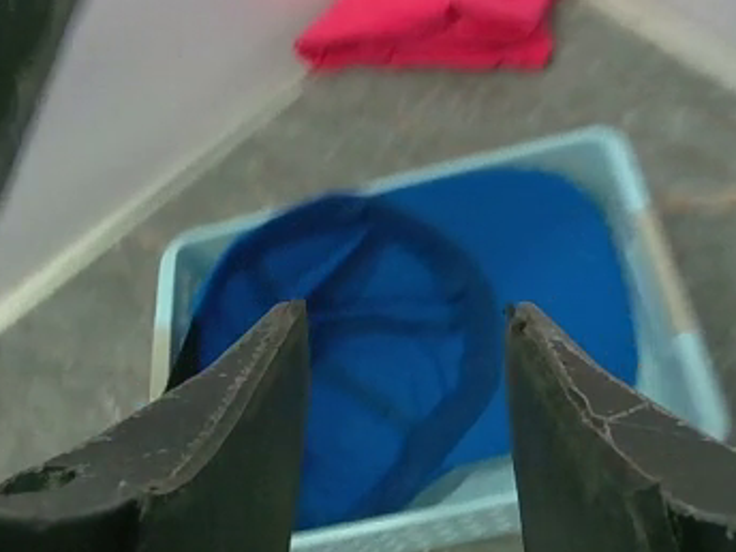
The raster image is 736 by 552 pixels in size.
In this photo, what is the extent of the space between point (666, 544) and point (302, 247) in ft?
1.566

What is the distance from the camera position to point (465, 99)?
2.134ft

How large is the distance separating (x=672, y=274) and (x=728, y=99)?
217 mm

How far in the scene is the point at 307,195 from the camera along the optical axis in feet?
2.117

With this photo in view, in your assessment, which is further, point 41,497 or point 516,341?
point 516,341

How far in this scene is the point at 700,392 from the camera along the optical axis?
1.297 feet

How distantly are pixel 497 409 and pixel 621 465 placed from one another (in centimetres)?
42.3

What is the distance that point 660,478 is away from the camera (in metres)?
0.074

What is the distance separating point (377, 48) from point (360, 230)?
21.6cm

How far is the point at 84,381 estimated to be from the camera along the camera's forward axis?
614 millimetres

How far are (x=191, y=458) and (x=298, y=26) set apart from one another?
2.386ft

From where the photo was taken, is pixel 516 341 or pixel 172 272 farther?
pixel 172 272

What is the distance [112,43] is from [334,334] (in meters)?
0.309

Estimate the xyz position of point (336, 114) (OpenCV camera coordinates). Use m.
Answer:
(-0.025, -0.133, 0.683)

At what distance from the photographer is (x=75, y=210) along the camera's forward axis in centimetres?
73.9

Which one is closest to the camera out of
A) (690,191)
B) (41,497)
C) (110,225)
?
(41,497)

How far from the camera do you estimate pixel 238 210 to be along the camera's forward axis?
65.8cm

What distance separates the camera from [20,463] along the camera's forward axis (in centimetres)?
59.4

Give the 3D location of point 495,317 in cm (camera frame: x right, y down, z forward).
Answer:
(8.0, 2.6, 52.2)

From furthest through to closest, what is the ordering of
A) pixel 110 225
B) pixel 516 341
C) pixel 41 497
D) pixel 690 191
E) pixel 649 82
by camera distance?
pixel 110 225
pixel 649 82
pixel 690 191
pixel 516 341
pixel 41 497

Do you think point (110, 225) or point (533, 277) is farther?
point (110, 225)

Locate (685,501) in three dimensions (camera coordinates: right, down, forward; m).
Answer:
(0.025, 0.018, 0.064)

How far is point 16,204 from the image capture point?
2.311ft
